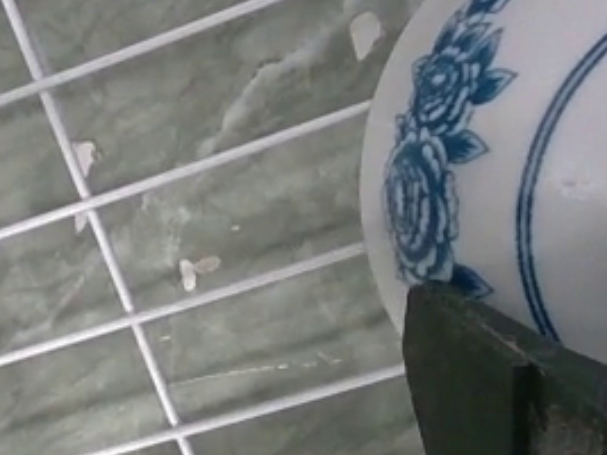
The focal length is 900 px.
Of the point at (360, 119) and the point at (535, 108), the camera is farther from the point at (360, 119).
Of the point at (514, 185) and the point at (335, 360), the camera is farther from the point at (335, 360).
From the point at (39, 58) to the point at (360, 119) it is 3 inches.
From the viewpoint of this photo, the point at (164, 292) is 9 inches away.
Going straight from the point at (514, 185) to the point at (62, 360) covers 6 inches.
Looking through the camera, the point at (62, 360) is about 9 inches away.
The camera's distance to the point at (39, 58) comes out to 9 inches.
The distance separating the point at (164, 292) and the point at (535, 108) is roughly 5 inches.
